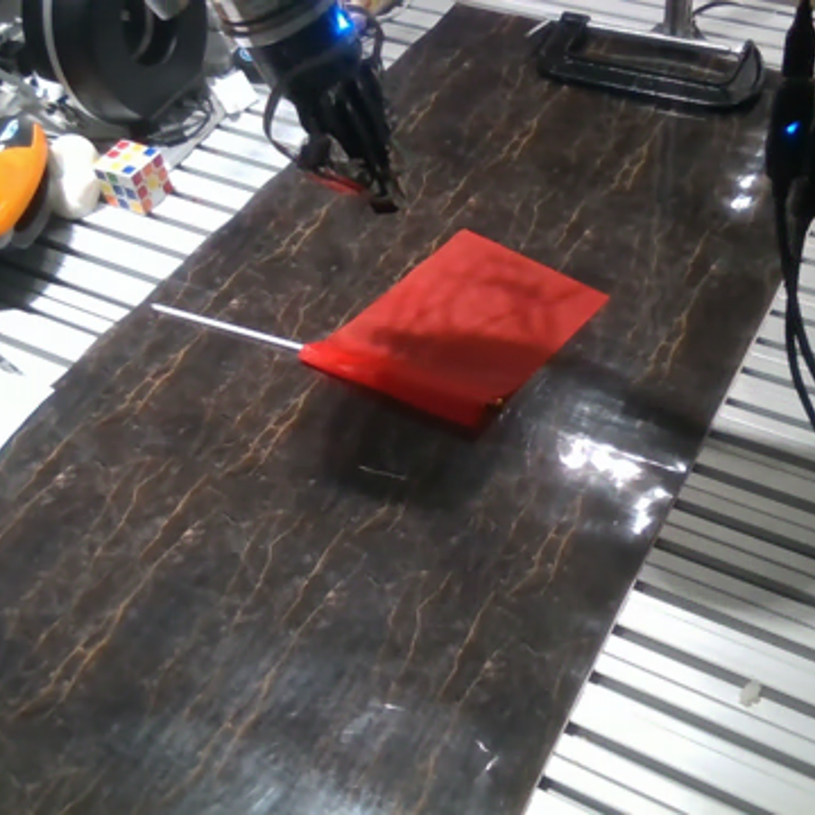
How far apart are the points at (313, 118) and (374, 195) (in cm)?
9.1
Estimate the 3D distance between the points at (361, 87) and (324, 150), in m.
0.058
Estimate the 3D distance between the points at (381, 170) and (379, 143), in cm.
2.4
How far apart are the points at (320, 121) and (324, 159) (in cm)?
2.7
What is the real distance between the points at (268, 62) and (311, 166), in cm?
7.4
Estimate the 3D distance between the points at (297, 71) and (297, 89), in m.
0.014
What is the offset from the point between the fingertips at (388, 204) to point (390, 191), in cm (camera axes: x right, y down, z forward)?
0.2, -1.0, -0.4
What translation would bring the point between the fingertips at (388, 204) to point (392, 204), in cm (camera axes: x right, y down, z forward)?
0.6, 0.3, -1.6
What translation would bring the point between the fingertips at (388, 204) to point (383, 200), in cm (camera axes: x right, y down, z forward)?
-0.1, 0.0, -2.0
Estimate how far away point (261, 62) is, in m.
0.706
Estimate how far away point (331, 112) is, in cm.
74.0
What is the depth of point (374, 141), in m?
0.794
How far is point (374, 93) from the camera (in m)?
0.801
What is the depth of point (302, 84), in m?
0.712
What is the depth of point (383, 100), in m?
0.804
